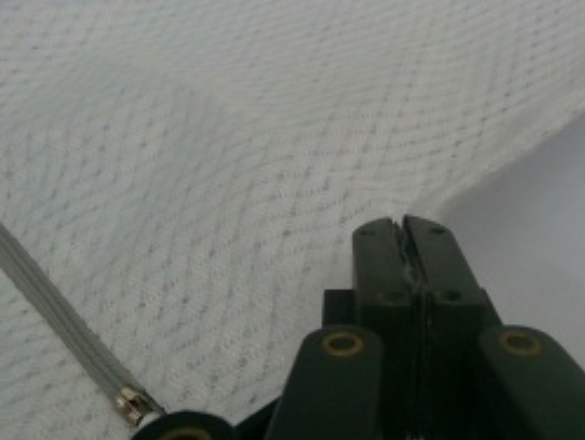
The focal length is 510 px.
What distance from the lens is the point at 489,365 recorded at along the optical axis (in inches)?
2.60

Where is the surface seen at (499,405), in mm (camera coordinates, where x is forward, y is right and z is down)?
(63, 27, 24)

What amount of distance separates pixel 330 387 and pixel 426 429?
28 mm

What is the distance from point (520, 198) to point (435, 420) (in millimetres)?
102

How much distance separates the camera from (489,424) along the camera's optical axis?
0.224 ft

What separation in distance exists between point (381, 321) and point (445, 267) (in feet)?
0.054

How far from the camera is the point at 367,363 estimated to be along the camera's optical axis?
0.068m

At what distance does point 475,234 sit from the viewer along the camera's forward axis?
6.16 inches

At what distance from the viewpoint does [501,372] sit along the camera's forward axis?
0.210ft

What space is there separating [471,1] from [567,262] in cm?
11.6

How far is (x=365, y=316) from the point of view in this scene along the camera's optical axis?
0.268 ft

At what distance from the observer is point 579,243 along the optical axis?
0.490ft

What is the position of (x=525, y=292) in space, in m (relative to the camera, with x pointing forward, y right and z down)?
(0.146, 0.070, 0.022)

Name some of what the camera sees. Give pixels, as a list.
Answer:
- mesh (210,128)

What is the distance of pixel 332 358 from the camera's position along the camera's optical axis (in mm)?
70
